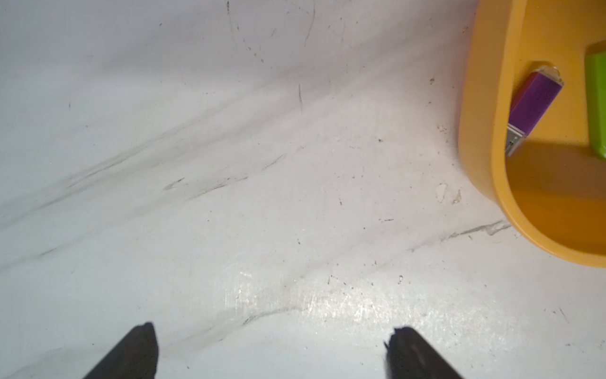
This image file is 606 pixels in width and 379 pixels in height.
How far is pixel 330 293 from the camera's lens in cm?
23.3

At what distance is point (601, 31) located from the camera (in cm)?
19.3

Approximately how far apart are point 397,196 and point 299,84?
9.5 cm

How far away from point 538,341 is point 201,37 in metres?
0.294

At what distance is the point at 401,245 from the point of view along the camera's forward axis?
0.736ft

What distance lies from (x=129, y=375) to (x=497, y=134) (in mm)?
157

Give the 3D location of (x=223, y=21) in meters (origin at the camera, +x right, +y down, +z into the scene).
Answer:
(-0.053, -0.104, 0.200)

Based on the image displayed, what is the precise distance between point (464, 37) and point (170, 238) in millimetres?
233

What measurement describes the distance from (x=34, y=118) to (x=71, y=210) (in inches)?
2.73

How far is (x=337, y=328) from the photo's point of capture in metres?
0.238

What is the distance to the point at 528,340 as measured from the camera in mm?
233

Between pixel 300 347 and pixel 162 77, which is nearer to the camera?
pixel 162 77

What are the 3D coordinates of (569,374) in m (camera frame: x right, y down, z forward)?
(0.176, 0.113, 0.236)

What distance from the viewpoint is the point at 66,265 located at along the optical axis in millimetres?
238

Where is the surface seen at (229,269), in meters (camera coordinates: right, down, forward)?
(-0.055, 0.054, 0.233)

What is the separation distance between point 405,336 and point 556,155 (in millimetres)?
175

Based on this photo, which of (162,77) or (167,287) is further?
(167,287)

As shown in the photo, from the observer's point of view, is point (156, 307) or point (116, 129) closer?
point (116, 129)

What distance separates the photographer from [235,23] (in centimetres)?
20.0

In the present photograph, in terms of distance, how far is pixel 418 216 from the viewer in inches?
8.68

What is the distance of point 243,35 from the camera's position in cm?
20.2
